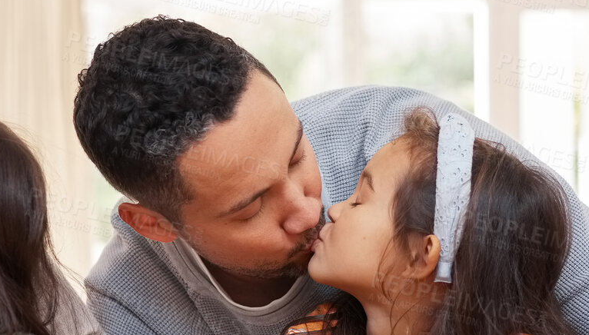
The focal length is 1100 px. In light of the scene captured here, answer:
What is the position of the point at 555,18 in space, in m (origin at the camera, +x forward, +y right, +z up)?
(6.81, 1.54, 0.89)

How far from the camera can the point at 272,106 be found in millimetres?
1363

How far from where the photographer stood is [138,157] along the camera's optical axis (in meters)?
1.37

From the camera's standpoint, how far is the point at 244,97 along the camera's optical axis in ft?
4.45

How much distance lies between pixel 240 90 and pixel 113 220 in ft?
1.29

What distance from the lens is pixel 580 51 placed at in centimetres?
688

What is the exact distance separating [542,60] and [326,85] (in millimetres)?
1295

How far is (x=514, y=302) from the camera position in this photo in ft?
4.33

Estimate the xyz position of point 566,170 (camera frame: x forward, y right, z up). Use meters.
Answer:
(6.76, 1.60, -0.02)

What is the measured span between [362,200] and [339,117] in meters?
0.31

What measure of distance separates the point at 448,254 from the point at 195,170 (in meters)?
0.32

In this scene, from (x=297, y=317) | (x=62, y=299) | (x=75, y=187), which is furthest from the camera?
(x=75, y=187)

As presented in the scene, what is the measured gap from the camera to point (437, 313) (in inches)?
52.0

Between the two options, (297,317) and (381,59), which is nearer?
(297,317)

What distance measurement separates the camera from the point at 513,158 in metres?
1.39

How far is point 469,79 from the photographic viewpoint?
688cm

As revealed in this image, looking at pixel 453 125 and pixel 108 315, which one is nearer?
pixel 453 125

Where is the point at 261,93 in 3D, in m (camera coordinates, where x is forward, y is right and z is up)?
(1.37, -0.04, 0.09)

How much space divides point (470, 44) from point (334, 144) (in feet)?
17.7

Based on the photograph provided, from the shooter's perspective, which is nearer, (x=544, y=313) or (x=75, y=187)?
(x=544, y=313)

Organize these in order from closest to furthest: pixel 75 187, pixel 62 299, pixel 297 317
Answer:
pixel 62 299 → pixel 297 317 → pixel 75 187

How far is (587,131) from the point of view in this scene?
6.80 m

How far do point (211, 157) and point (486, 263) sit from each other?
347 mm
